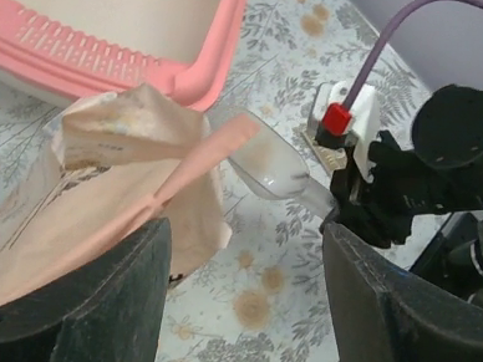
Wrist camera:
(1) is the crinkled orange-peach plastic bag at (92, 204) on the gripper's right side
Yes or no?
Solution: No
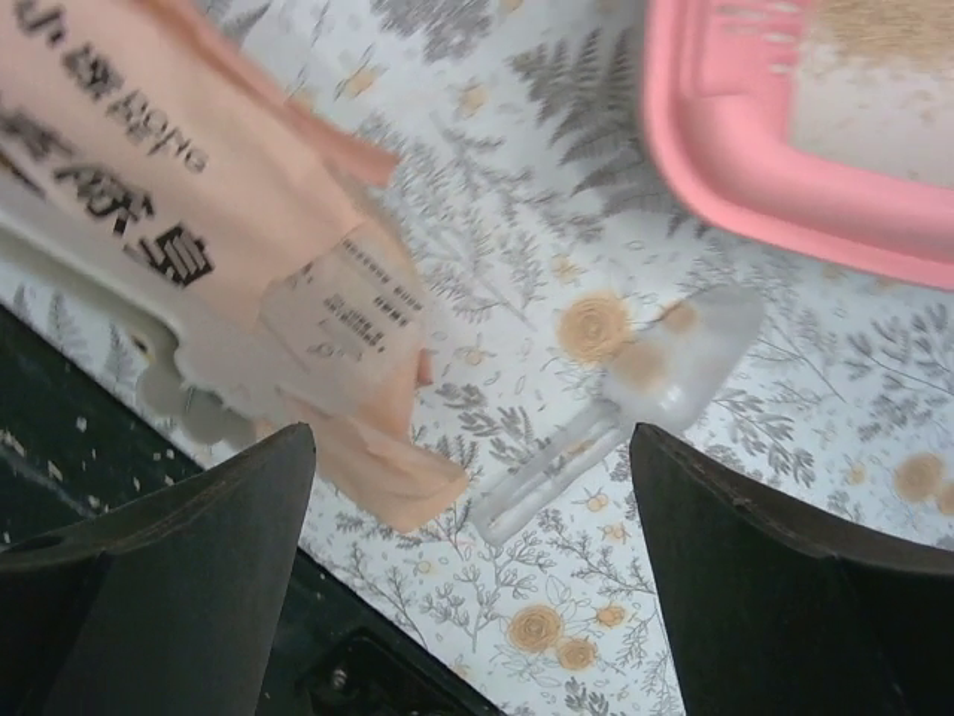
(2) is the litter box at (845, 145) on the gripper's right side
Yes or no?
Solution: Yes
